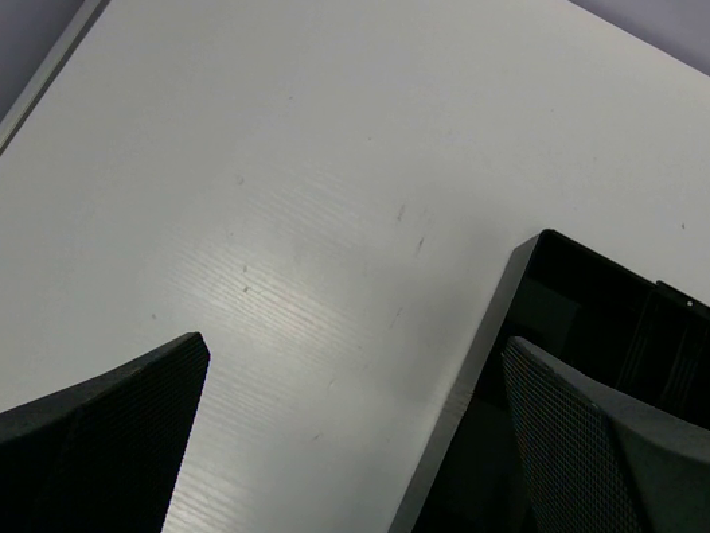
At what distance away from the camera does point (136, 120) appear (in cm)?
39.8

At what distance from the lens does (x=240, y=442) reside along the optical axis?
1.166 feet

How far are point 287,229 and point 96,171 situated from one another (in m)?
0.144

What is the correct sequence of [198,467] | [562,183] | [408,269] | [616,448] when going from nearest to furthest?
[616,448]
[198,467]
[408,269]
[562,183]

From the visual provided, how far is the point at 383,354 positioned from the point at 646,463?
1.025 ft

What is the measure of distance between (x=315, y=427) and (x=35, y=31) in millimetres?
389

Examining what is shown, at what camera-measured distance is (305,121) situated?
41.0 cm

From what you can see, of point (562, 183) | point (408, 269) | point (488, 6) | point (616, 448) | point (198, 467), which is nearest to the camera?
point (616, 448)

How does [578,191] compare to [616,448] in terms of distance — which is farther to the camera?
[578,191]

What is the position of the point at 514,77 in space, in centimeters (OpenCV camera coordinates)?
(13.3, -15.7, 43.6)

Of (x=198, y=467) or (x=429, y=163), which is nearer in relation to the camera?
(x=198, y=467)

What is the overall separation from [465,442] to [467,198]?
0.182 metres

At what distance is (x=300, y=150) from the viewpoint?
0.405 metres

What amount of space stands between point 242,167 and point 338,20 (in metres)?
0.148

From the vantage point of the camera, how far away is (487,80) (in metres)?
0.433

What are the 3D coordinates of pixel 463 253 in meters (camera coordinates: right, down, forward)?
(0.083, -0.010, 0.399)

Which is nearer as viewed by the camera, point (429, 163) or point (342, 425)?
point (342, 425)

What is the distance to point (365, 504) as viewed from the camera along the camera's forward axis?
35.4 cm

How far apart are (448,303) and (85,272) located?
0.259m

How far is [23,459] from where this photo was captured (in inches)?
3.00

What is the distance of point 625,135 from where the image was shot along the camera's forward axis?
0.435m

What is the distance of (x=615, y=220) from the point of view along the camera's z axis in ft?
1.370

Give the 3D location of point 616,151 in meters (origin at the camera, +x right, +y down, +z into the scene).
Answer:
(0.218, -0.096, 0.431)
